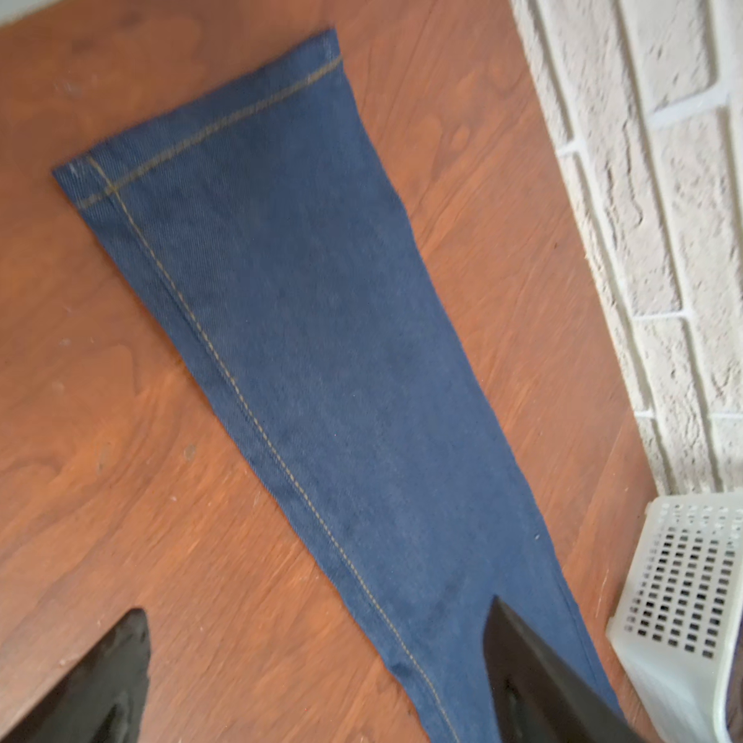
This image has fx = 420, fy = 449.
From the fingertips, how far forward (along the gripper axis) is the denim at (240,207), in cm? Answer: Roughly 15.1 cm.
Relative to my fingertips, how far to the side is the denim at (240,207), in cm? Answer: Roughly 3.4 cm left for the denim at (240,207).
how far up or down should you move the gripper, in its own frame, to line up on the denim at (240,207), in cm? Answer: You'd move 7.0 cm up.
